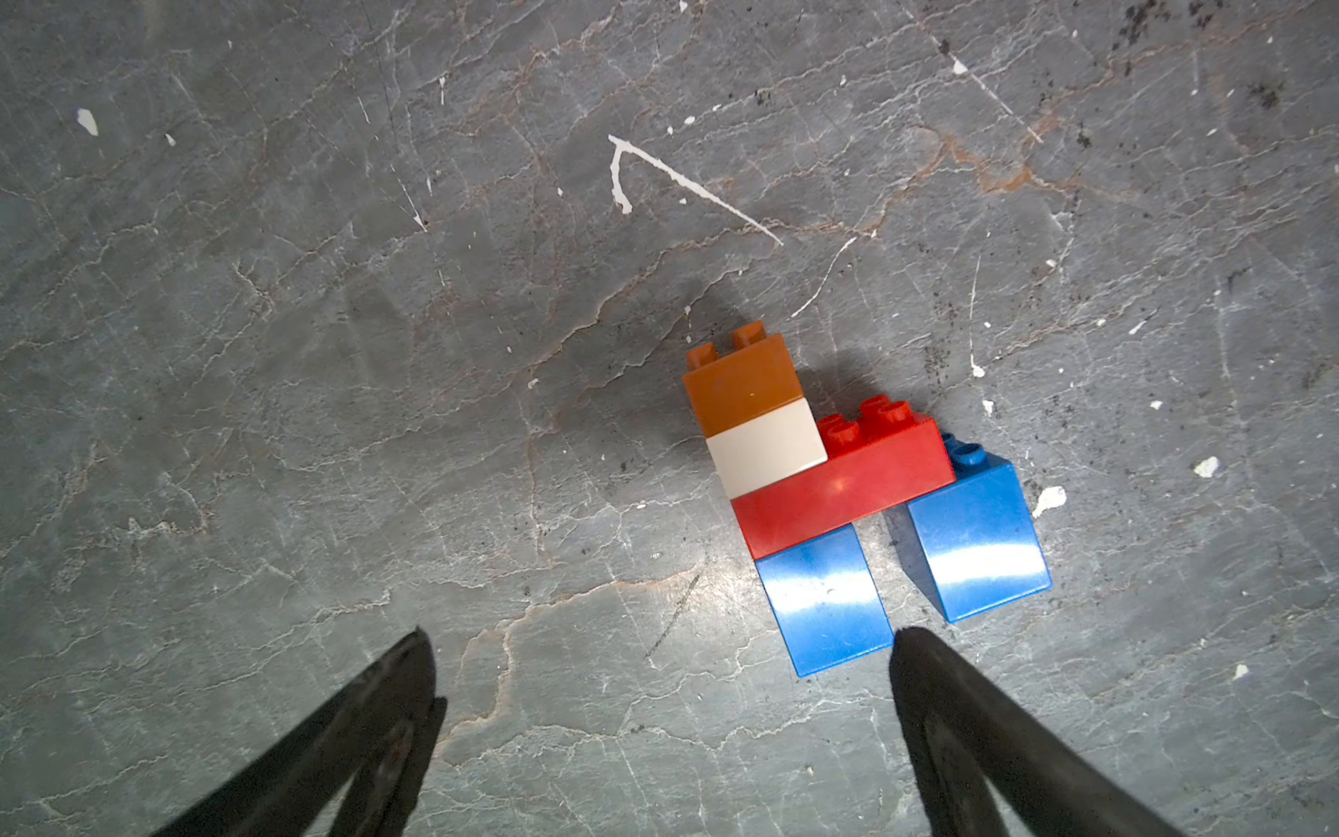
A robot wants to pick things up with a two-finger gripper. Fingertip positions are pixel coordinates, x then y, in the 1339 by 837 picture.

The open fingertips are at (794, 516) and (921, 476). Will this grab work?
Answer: No

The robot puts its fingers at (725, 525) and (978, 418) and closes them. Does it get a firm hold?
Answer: Yes

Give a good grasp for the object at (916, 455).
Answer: [[715, 506], [969, 402]]

